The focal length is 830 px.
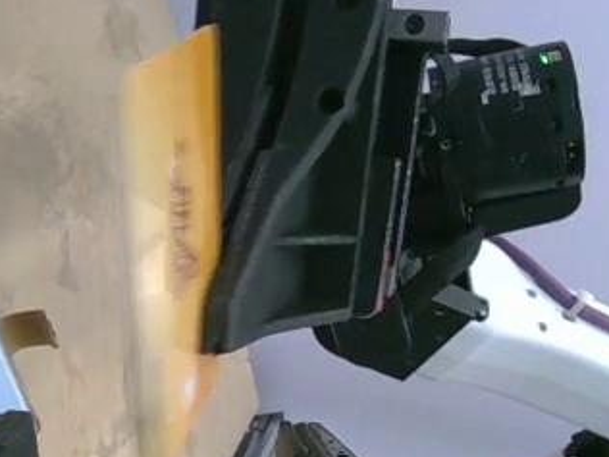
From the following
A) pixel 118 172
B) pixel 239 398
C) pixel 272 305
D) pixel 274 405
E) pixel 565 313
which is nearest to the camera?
pixel 272 305

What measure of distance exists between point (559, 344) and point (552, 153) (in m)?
0.119

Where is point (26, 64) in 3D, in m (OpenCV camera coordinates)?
(-0.182, -0.106, 0.528)

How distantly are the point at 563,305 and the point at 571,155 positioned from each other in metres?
0.132

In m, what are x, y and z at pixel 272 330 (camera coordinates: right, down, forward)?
(-0.009, 0.028, 0.223)

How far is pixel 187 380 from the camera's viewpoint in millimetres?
176

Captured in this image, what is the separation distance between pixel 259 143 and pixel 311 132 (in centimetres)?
1.4

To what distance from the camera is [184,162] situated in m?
0.164

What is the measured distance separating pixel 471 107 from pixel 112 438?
35.6cm

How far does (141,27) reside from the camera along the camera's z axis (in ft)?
2.479

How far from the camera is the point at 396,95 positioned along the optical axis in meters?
0.267

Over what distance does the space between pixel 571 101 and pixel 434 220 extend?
2.61 inches

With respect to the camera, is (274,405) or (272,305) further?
(274,405)

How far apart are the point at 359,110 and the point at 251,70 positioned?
3.4 centimetres

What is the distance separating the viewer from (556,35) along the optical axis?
2.718 feet

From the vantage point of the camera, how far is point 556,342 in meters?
0.404

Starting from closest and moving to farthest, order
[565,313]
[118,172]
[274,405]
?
[565,313] < [118,172] < [274,405]

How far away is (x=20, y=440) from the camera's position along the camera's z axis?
12.6 cm

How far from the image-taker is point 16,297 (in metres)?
0.466

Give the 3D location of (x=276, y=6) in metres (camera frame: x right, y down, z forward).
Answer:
(-0.009, -0.064, 0.248)

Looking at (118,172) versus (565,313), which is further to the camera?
(118,172)

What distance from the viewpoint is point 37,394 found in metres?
0.470
